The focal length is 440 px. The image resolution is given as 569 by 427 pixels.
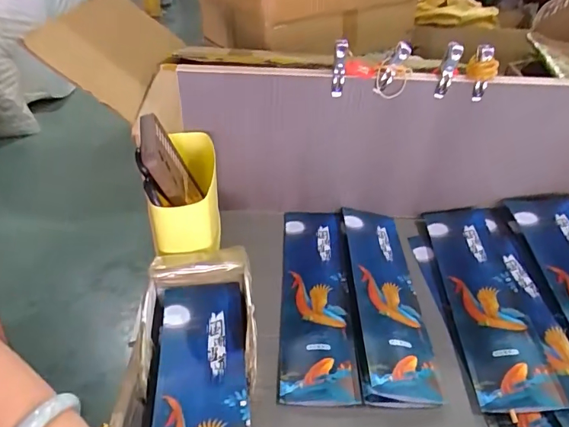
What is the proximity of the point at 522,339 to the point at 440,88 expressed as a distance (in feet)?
0.920

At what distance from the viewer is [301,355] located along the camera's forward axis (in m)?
0.437

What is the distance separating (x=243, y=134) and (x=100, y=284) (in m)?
1.056

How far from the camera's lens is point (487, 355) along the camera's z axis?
0.437 meters

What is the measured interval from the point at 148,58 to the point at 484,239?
0.854 m

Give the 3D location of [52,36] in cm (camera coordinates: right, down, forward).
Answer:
(-42.3, -32.2, 81.0)

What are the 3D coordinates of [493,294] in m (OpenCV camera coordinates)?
(0.231, 0.089, 0.489)

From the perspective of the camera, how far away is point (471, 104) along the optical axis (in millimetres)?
513

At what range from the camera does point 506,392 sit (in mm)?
407

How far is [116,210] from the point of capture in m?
1.739

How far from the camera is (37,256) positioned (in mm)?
1694

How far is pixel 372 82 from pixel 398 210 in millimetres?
189

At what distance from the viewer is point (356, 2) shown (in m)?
0.985

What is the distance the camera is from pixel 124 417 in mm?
389

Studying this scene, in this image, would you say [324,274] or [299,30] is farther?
[299,30]

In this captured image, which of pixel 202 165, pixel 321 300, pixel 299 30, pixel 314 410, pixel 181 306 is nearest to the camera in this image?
pixel 314 410

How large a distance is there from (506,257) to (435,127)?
176 millimetres

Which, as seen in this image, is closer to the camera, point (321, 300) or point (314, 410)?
point (314, 410)

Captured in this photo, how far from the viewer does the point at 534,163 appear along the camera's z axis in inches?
21.67

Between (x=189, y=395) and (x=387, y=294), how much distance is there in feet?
0.772

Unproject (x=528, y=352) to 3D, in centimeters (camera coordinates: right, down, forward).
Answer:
(23.6, 13.5, 43.1)

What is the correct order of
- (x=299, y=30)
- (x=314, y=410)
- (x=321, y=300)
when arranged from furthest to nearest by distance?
(x=299, y=30)
(x=321, y=300)
(x=314, y=410)

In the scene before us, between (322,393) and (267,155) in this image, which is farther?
(267,155)
